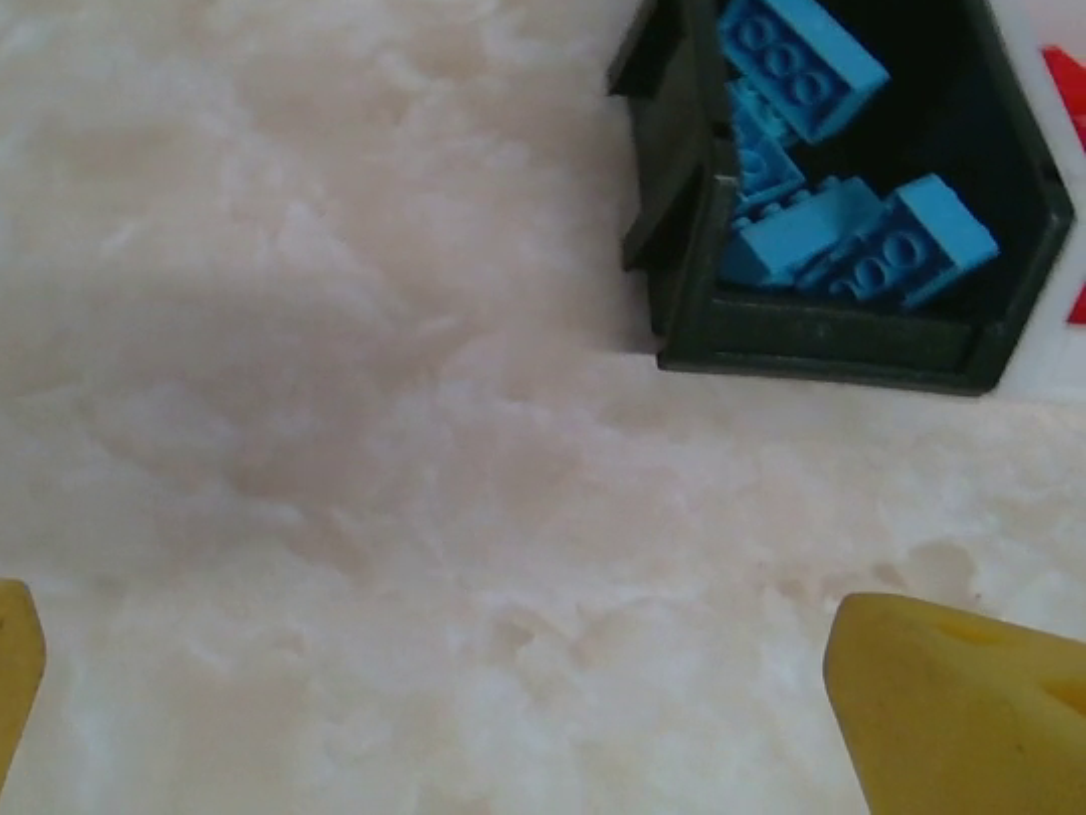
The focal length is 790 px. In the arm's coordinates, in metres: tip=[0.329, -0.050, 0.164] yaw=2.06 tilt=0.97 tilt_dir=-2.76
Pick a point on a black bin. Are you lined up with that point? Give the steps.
Black bin: pixel (674, 172)
Spot straight below the gripper: (347, 714)
Gap right in the image ≈ 0.094 m
Gap up in the image ≈ 0.160 m
Image right, in the arm's axes = (cos(yaw), sin(yaw)) = (cos(2.06), sin(2.06)) = (-0.470, 0.883)
Image up, in the arm's axes = (-sin(yaw), cos(yaw)) = (-0.883, -0.470)
Move = gap right × image right + gap up × image up = 0.094 × (-0.470, 0.883) + 0.160 × (-0.883, -0.470) = (-0.185, 0.008) m
Target = tip + move = (0.329, -0.050) + (-0.185, 0.008) = (0.144, -0.042) m
Length of the move = √((-0.185)² + 0.008²) = 0.185 m
Lined up (within 0.02 m)? 0.185 ≥ 0.02, so no
